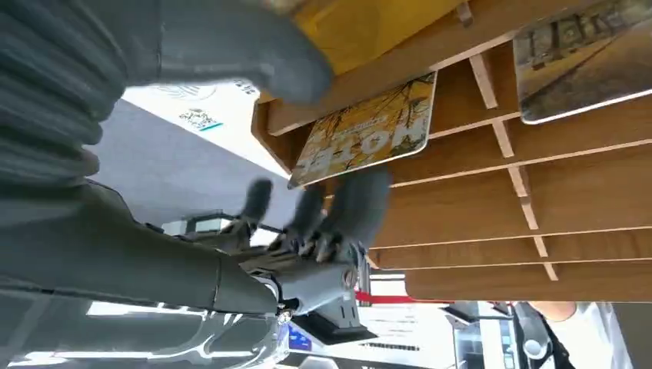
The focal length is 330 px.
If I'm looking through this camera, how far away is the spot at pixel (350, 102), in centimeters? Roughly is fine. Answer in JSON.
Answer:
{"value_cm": 14}
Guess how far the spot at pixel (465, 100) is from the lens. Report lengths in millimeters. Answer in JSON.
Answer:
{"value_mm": 132}
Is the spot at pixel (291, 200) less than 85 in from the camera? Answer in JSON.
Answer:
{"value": false}
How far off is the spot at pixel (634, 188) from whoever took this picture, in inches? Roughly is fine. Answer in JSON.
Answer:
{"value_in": 6}
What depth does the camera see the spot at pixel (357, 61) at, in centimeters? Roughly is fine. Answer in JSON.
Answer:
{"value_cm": 14}
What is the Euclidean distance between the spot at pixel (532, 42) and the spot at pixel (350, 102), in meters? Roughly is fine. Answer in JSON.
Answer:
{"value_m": 0.07}
